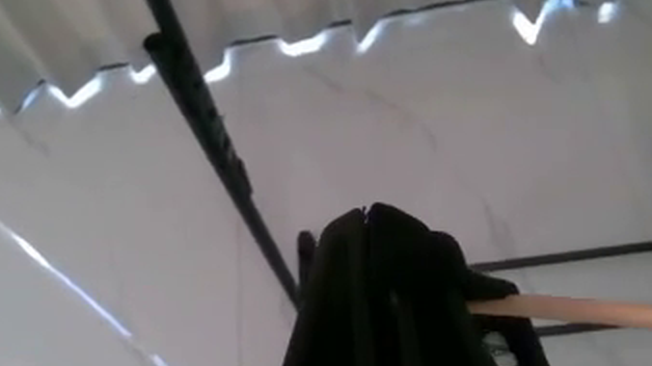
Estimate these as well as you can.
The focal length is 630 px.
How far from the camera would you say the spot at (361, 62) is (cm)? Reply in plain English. The camera is separated from the spot at (361, 62) by 154.5 cm.
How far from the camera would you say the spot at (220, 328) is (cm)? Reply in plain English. The camera is separated from the spot at (220, 328) by 122.3 cm.
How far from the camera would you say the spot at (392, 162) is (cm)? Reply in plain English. The camera is separated from the spot at (392, 162) by 138.5 cm.
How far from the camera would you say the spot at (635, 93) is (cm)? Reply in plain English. The camera is separated from the spot at (635, 93) by 139.1 cm.
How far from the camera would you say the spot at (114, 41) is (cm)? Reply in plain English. The camera is separated from the spot at (114, 41) by 154.1 cm.
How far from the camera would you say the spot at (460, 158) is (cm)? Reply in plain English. The camera is separated from the spot at (460, 158) by 136.6 cm.
